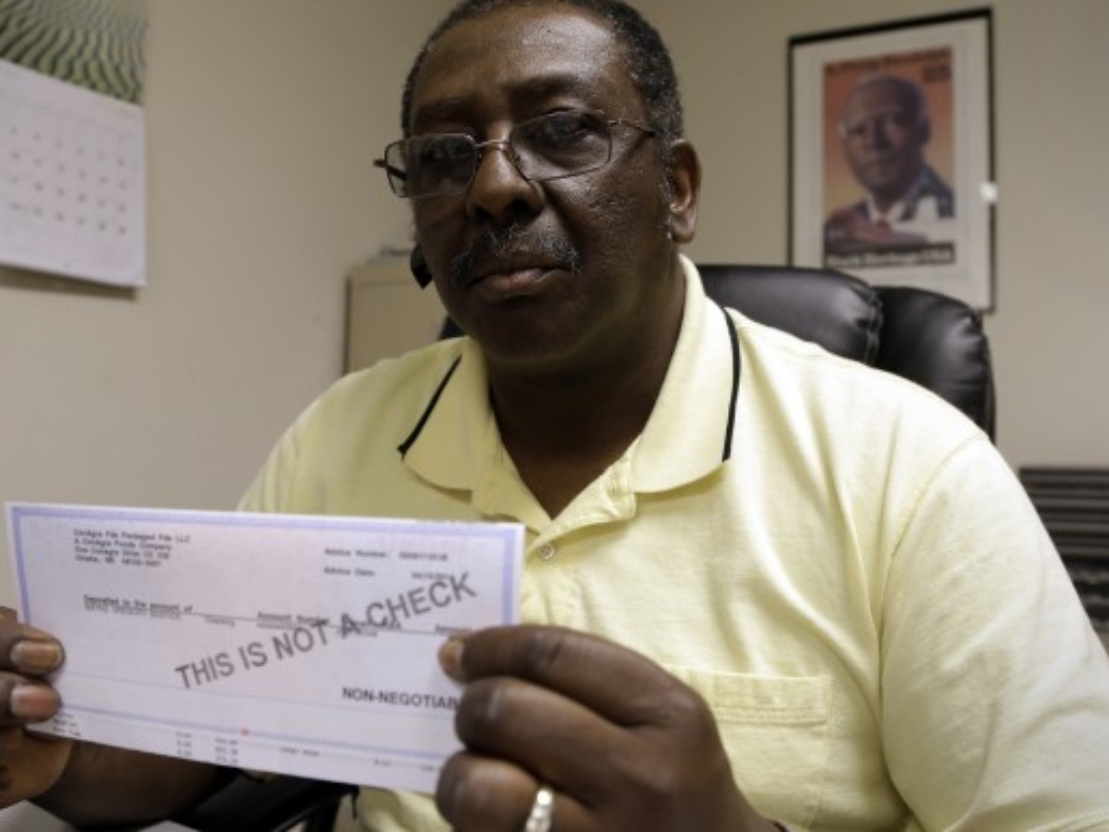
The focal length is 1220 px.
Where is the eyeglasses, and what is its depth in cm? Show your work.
Pixel: (521, 147)
Edge pixels: (377, 166), (652, 130)
Size in the image = √((652 - 377)² + (166 - 130)²) = 277 px
Physical size ≈ 15.1 cm
Distance from the camera = focal length × physical size / size in the image = 1220 × 15.1 / 277 = 66.5 cm
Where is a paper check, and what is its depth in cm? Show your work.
Pixel: (261, 633)
Edge pixels: (20, 611), (514, 620)
Size in the image = √((514 - 20)² + (620 - 611)²) = 494 px
Physical size ≈ 20.4 cm
Distance from the camera = focal length × physical size / size in the image = 1220 × 20.4 / 494 = 50.4 cm
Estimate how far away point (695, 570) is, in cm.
63.4
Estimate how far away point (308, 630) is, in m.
0.496
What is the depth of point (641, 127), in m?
0.683
